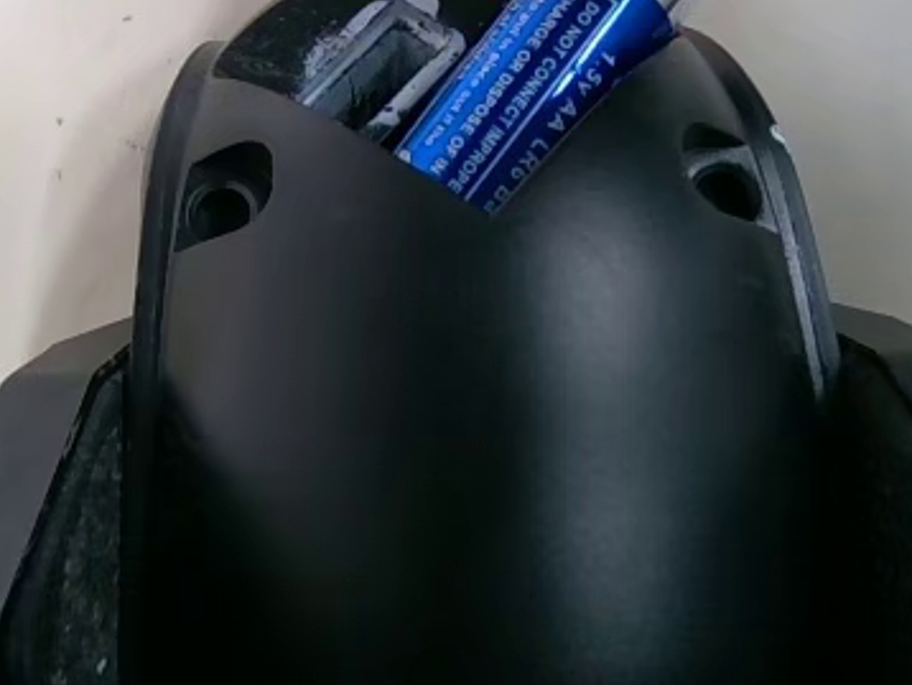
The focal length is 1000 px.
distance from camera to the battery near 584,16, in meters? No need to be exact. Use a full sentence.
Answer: The battery near 584,16 appears at a camera distance of 0.08 m.
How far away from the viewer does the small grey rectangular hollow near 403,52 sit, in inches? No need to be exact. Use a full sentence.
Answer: The estimated depth of the small grey rectangular hollow near 403,52 from the camera is 3 in.
